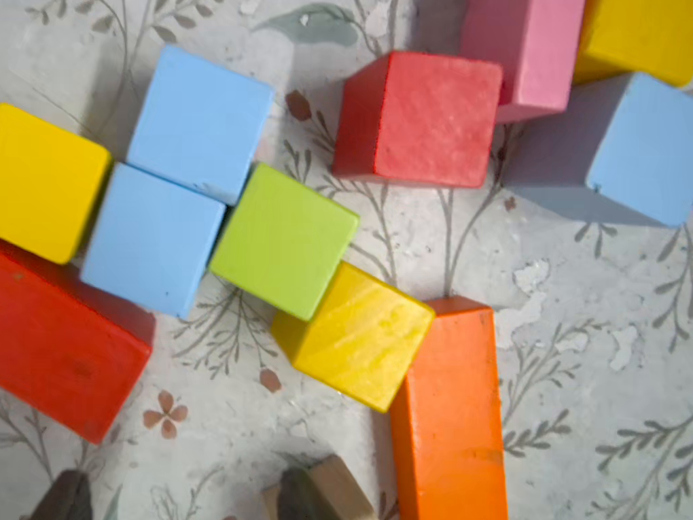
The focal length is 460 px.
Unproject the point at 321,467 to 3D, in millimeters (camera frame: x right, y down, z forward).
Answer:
(-9, 61, 151)

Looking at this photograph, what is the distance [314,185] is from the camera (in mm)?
142

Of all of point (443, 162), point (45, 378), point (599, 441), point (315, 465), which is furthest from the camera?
point (599, 441)

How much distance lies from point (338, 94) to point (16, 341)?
111 millimetres

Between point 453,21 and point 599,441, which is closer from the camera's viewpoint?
point 453,21

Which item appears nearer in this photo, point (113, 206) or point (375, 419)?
point (113, 206)

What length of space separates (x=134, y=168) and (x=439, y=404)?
110mm

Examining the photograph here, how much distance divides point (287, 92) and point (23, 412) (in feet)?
0.398

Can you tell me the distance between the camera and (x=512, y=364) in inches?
6.91

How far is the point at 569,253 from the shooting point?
179 millimetres

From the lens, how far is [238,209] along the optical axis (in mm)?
114

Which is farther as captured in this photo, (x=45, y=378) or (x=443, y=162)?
(x=443, y=162)

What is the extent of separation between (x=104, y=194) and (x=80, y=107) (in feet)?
0.096

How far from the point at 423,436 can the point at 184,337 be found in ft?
0.249

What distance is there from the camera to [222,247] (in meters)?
0.114

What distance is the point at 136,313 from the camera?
116mm

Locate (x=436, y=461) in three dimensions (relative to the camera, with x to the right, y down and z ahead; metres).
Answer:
(0.024, 0.056, 0.155)

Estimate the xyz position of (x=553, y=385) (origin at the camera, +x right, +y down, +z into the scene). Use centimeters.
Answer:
(6.3, 3.8, 18.2)

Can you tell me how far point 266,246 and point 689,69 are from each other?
11.5cm

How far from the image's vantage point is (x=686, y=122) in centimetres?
14.8

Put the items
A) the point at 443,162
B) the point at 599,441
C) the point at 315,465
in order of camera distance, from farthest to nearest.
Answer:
1. the point at 599,441
2. the point at 315,465
3. the point at 443,162

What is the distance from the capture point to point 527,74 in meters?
0.137

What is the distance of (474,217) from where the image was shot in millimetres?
167
